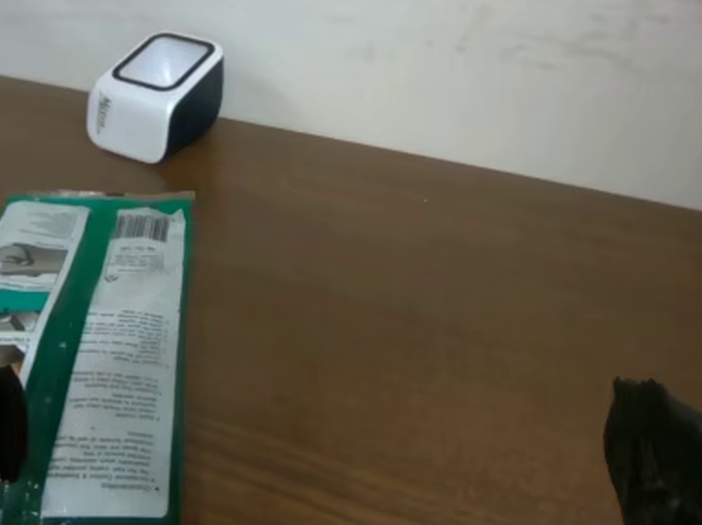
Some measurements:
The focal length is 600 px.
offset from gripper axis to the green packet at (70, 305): Left 130 millimeters, then down 126 millimeters
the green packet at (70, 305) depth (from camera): 335 millimeters
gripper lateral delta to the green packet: Left 130 millimeters
